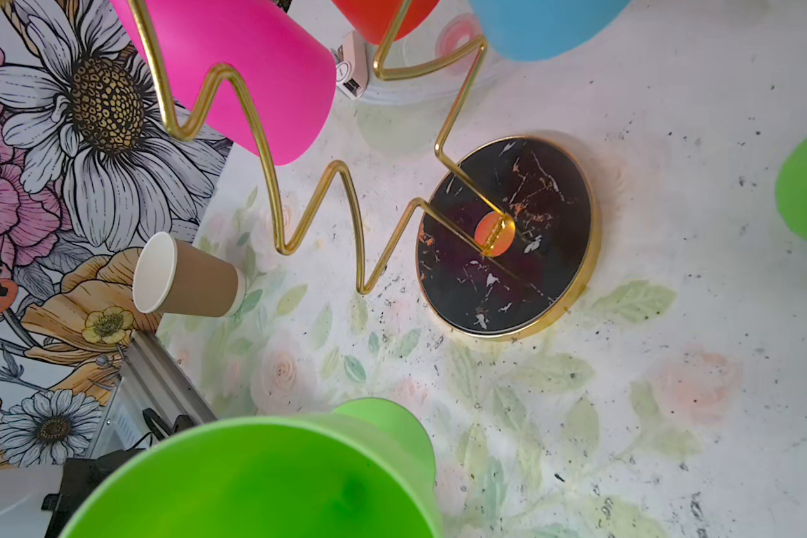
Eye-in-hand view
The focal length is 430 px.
Input: check: width of the paper cup at 186,282 < 10 cm?
Output: yes
Input: Tell me the distance from the viewpoint to the paper cup at 186,282.
Output: 46.9 cm
